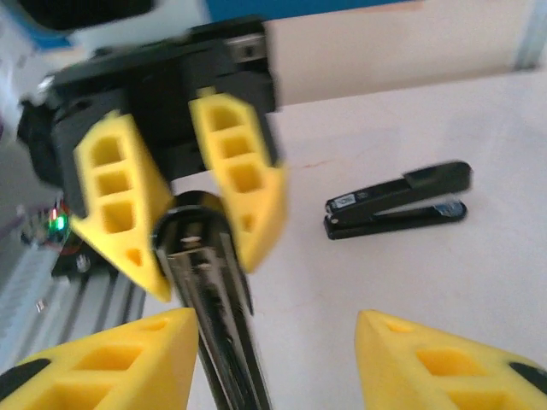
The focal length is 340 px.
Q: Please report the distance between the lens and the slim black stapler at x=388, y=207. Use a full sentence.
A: From where the picture was taken, the slim black stapler at x=388, y=207 is about 33.5 cm away.
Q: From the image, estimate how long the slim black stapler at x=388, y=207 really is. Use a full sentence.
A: The overall length of the slim black stapler at x=388, y=207 works out to 14.0 cm.
